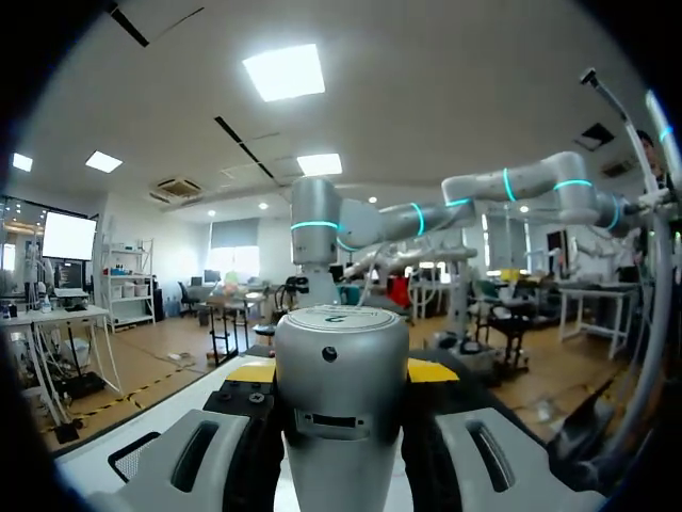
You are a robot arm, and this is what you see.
Prompt: Give the 3D distance separating the spot at pixel column 525, row 191 and the spot at pixel column 423, row 249. In m, please.
Response: About 1.03 metres.

Prompt: How far is it from the spot at pixel column 492, row 169 over to the spot at pixel column 395, row 130, in m?
Response: About 1.90 metres.

Prompt: Which object has the greater depth, the spot at pixel column 395, row 130 or the spot at pixel column 492, row 169?
Response: The spot at pixel column 492, row 169.

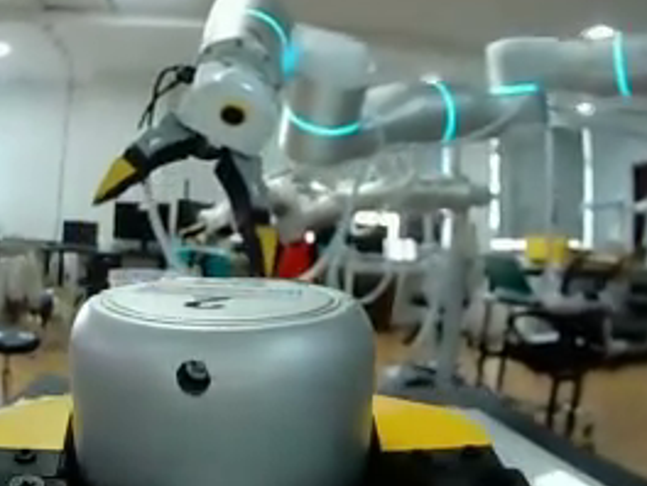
Prompt: Give the 3D distance separating the spot at pixel column 528, row 170 and the spot at pixel column 111, row 477. In m, please.
Response: About 5.66 metres.

Prompt: How far is it from the spot at pixel column 454, row 52 over to the spot at pixel column 643, row 251, in m?
Response: About 2.94 metres.

Prompt: Which object has the greater depth, the spot at pixel column 420, row 467 or the spot at pixel column 82, row 204?
Response: The spot at pixel column 82, row 204.

